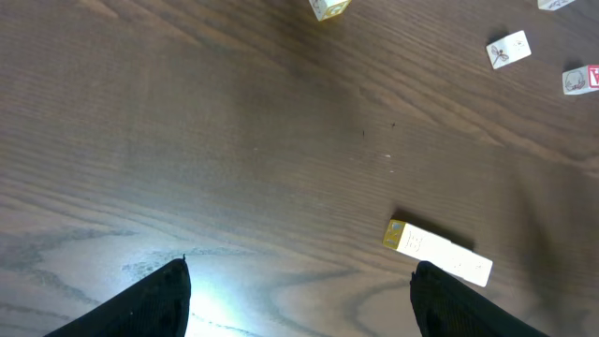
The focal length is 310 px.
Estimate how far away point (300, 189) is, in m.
0.308
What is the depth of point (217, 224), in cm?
28.6
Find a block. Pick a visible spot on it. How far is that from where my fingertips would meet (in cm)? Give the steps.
Where the fingertips would meet: at (298, 276), depth: about 9.5 cm
Block: at (508, 50), depth: about 34.8 cm
Forward = object depth - fingertip depth = 34.8 - 9.5 = 25.3 cm
Right of the fingertips: about 24.0 cm
Down from the fingertips: about -17.2 cm
Straight-line distance = sqrt(forward^2 + right^2 + down^2) = sqrt(25.3^2 + 24.0^2 + (-17.2)^2) = 38.9 cm
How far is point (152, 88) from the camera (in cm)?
27.4
